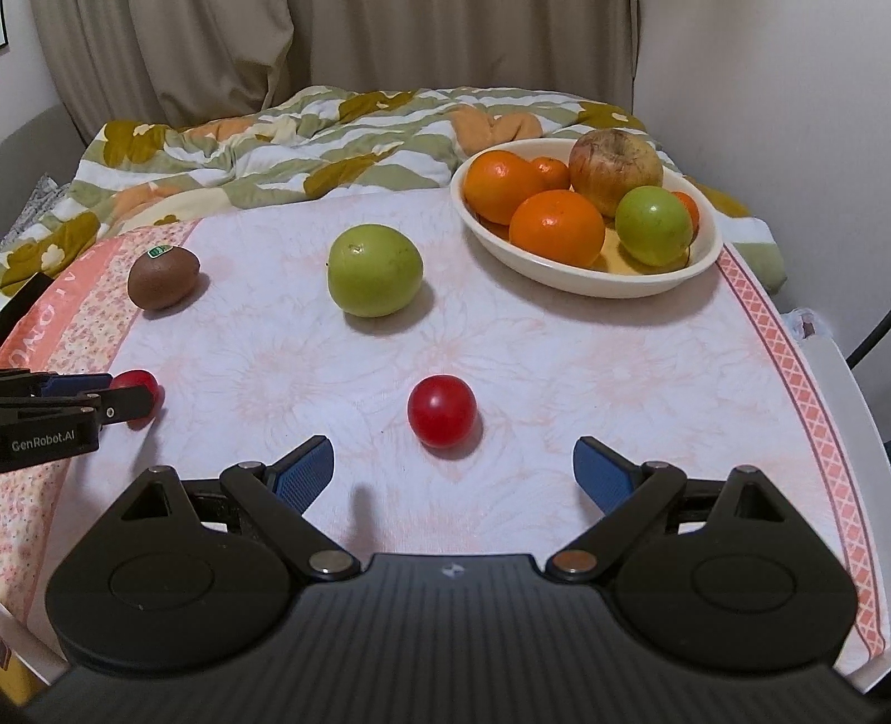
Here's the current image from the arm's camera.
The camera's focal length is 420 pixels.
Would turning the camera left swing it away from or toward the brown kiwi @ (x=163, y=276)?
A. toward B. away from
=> A
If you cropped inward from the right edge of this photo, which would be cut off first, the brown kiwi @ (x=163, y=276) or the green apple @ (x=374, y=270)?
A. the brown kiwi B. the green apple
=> B
